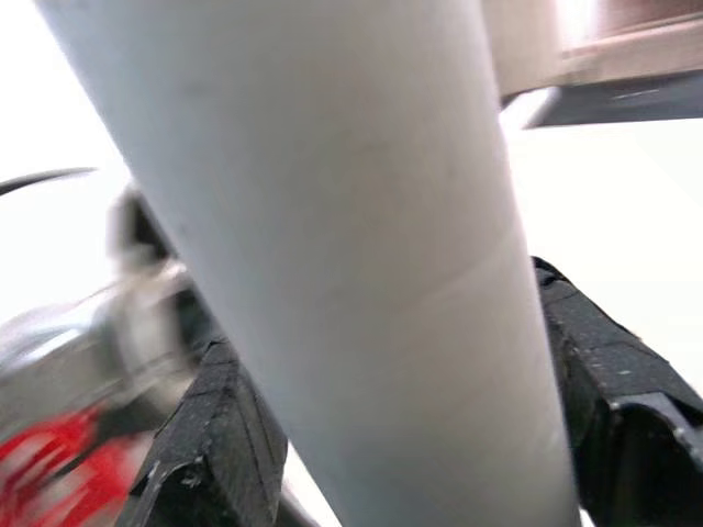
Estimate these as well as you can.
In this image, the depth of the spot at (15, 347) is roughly 20.2 centimetres.
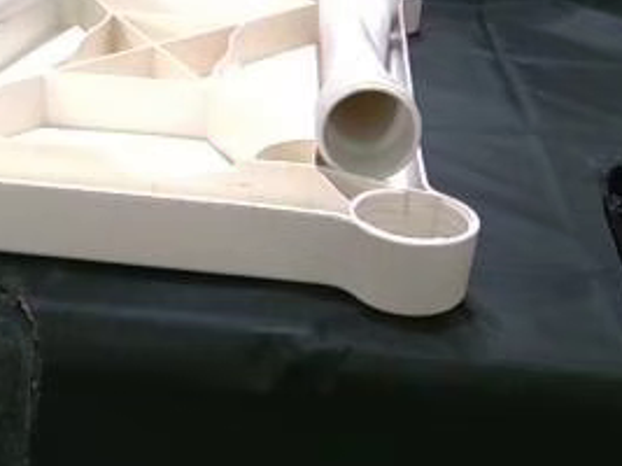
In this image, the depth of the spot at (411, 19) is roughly 82.3 centimetres.
